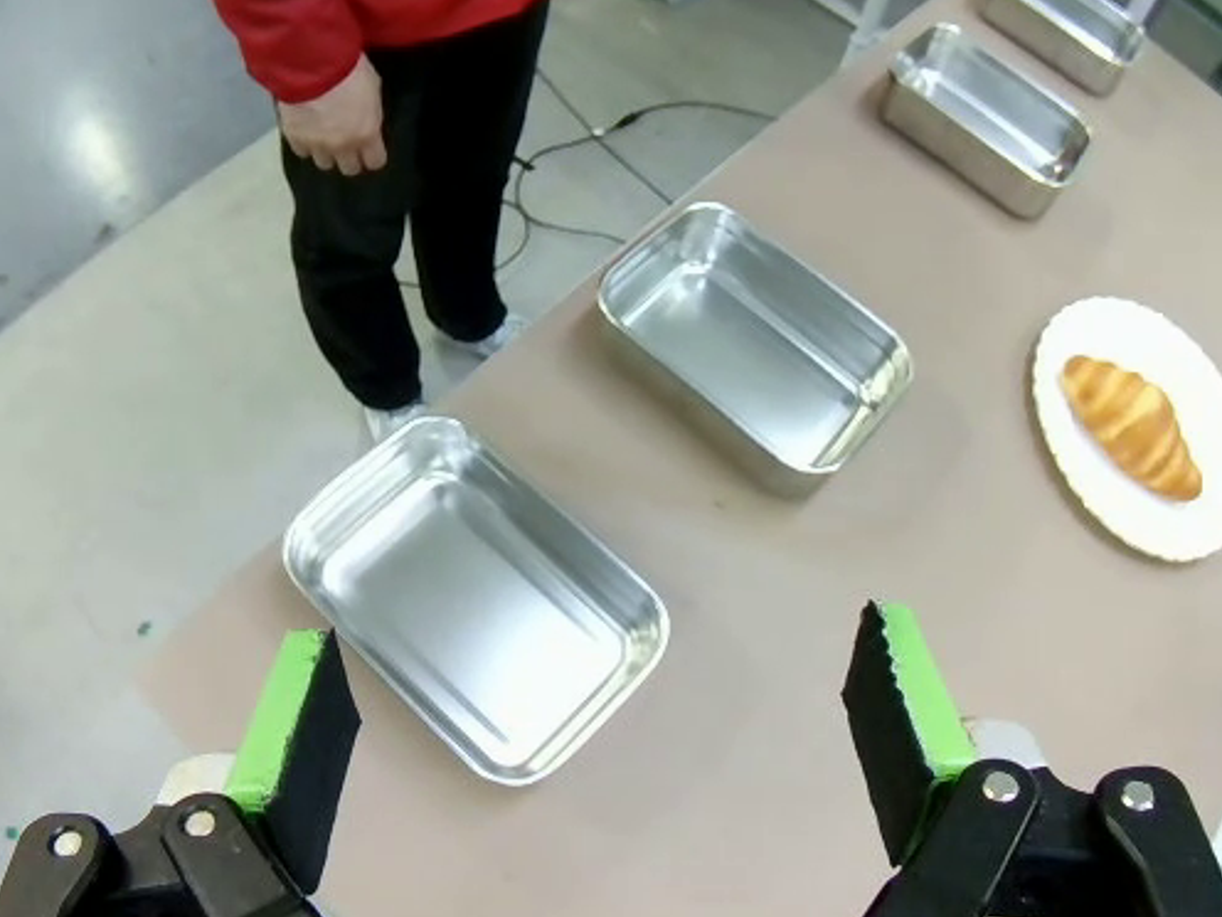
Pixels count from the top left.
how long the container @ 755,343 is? Roughly 7.5 inches
